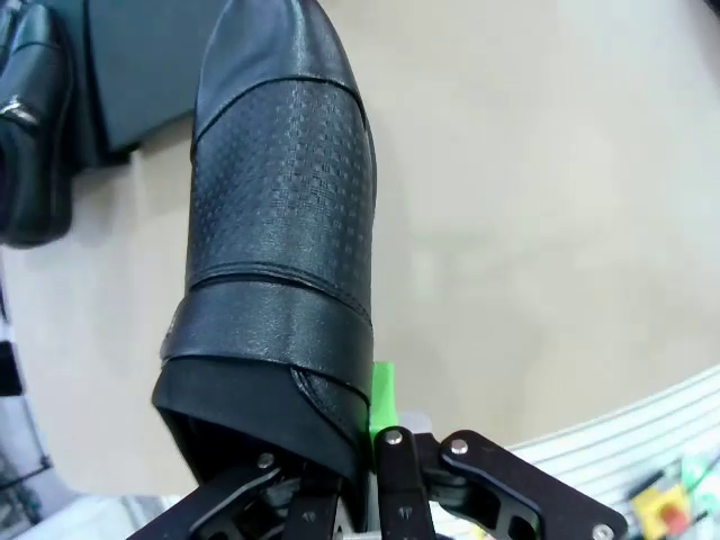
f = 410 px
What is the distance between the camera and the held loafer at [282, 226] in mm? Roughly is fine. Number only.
112
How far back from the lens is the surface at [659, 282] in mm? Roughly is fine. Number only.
328
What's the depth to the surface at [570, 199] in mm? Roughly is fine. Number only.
339
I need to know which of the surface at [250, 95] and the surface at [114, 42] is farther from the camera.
surface at [114, 42]
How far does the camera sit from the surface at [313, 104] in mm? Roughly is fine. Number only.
124
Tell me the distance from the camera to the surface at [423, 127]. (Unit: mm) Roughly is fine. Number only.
353
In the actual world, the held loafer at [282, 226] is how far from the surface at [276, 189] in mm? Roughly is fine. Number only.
12
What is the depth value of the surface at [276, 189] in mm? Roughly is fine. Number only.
116
